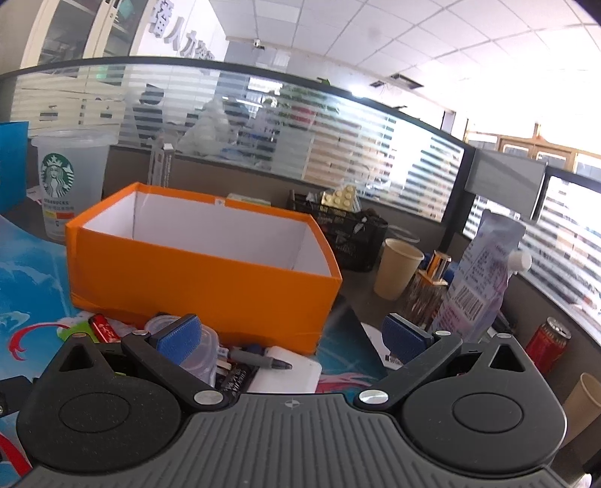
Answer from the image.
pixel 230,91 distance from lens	51.6cm.
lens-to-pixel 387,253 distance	46.4cm.
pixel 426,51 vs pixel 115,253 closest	Pixel 115,253.
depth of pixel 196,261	24.3cm.
